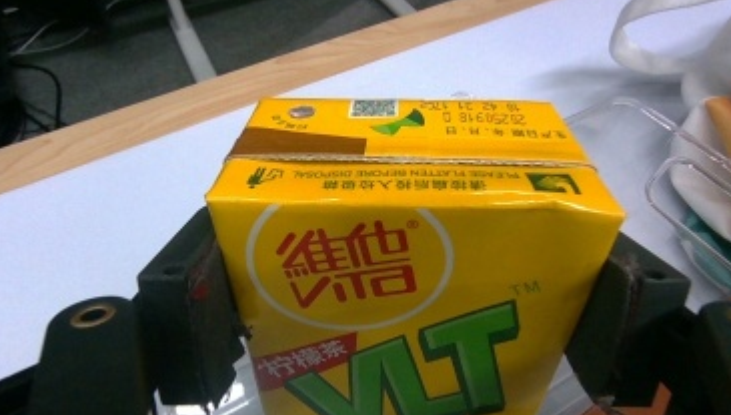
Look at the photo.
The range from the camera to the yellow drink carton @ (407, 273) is 7.8 cm.
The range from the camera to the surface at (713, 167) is 25.3 cm.
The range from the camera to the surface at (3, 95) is 119.1 cm.
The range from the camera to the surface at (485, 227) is 7.3 cm.
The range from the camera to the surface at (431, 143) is 8.5 cm.
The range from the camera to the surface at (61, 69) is 143.0 cm.
